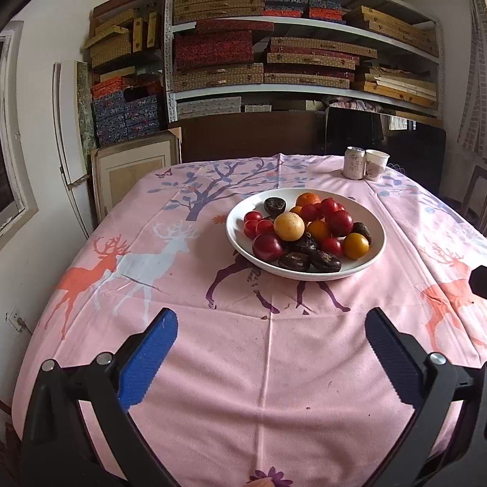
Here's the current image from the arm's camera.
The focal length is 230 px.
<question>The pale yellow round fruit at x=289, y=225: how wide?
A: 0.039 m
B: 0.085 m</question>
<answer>A</answer>
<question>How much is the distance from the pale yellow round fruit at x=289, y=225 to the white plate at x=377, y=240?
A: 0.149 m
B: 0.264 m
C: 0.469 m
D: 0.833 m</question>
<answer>A</answer>
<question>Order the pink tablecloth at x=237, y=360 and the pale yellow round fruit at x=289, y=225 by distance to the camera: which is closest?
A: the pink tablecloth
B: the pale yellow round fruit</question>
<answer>A</answer>
